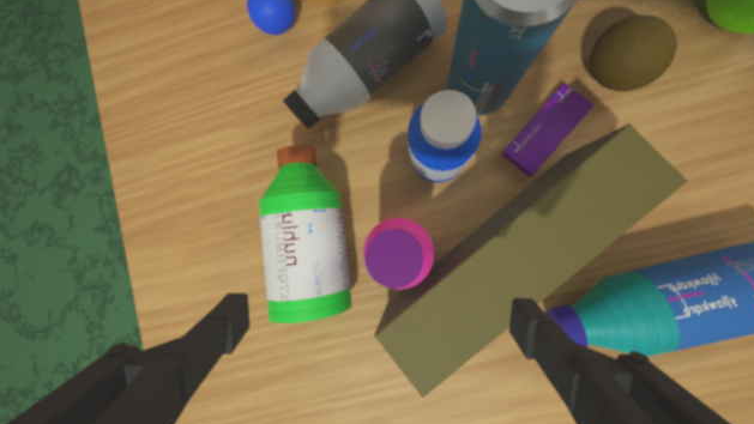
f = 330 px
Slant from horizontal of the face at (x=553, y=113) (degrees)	0°
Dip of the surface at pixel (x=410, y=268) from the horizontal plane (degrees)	0°
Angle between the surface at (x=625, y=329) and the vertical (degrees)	65°
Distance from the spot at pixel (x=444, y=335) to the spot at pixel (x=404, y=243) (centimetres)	6 cm
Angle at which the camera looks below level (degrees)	82°
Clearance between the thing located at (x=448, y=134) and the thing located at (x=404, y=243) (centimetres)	4 cm
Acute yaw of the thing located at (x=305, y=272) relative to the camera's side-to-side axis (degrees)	83°
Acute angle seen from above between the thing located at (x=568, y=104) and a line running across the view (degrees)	49°
